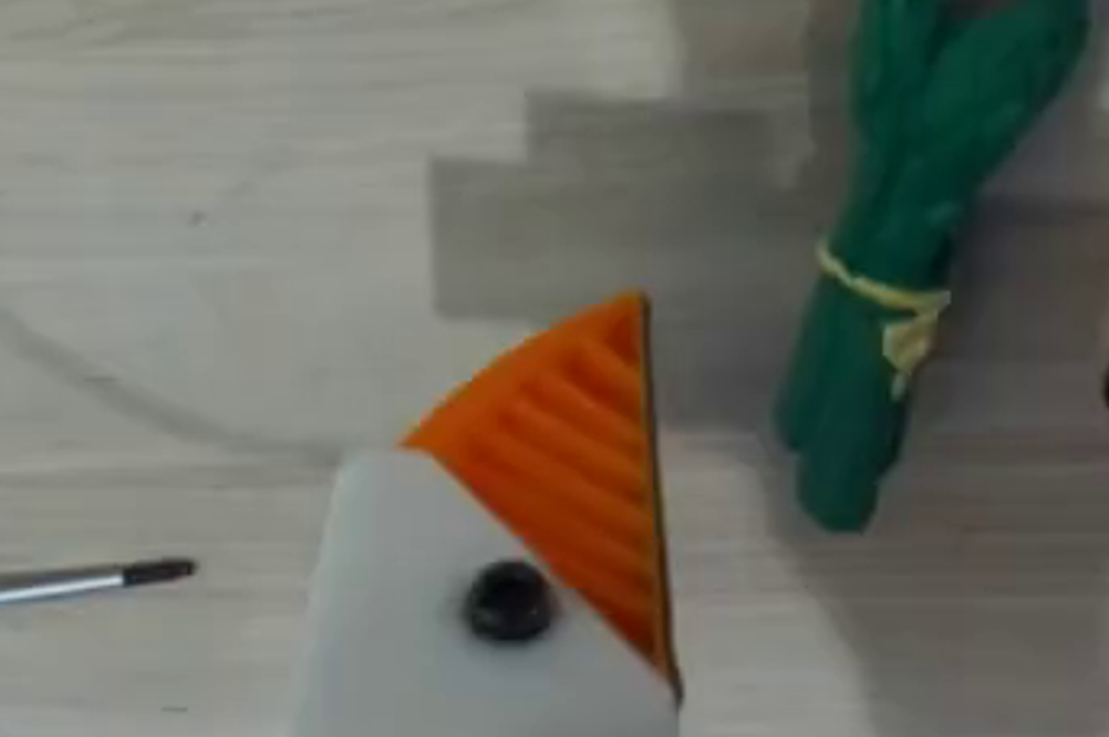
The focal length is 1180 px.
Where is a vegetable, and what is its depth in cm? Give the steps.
Pixel: (923, 218)
Edges: (824, 524), (978, 10)
Span in the image = sqrt((978 - 824)^2 + (524 - 10)^2) = 537 px
True span: about 9.4 cm
Distance from the camera = focal length * true span / span in the image = 1180 * 9.4 / 537 = 20.7 cm
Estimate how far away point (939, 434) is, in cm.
23.9
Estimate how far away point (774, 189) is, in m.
0.220
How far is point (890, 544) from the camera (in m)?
0.251
